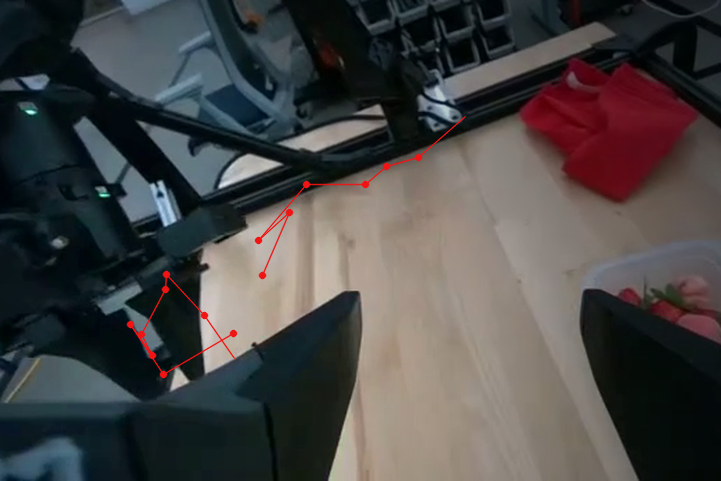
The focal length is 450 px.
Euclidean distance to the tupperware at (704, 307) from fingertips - 13.8 in
